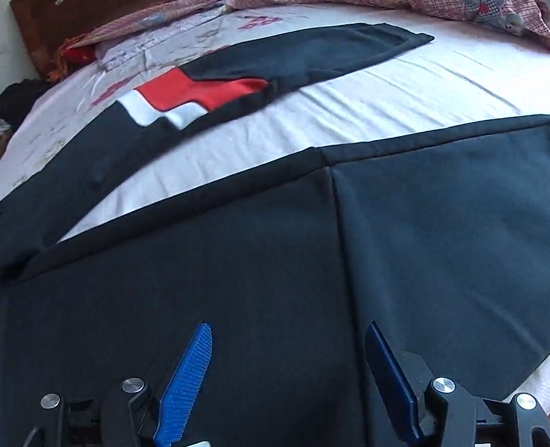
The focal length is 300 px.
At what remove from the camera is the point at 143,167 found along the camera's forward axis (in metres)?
0.278

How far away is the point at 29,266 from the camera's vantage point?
22.2cm

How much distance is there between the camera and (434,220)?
6.58 inches

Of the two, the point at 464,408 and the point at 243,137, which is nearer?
the point at 464,408

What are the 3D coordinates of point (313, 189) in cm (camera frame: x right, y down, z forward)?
(2.5, -2.2, 19.7)

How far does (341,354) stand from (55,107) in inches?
36.93

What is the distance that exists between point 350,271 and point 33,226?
0.300 m

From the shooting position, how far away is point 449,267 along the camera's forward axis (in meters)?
0.148

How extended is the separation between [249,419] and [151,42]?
3.174 feet

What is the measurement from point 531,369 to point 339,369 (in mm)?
108

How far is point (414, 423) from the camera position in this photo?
0.059 meters

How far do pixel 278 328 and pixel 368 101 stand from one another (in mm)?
235

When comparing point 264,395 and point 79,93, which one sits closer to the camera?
point 264,395

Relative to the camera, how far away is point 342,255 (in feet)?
0.539

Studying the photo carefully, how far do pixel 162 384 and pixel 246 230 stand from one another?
12.1 cm

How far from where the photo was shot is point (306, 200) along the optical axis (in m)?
0.193

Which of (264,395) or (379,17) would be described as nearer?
(264,395)

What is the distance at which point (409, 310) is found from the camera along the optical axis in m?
0.138

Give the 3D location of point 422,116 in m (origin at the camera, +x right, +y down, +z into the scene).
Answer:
(0.135, -0.103, 0.247)

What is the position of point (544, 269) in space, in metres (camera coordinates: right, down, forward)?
(0.168, 0.024, 0.131)

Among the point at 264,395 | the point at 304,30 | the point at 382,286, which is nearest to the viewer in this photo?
the point at 264,395

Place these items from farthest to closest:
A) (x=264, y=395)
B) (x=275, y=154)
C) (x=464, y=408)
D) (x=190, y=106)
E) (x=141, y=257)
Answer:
(x=190, y=106) > (x=275, y=154) > (x=141, y=257) > (x=264, y=395) > (x=464, y=408)

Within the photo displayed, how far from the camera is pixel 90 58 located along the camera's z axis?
96.6 cm
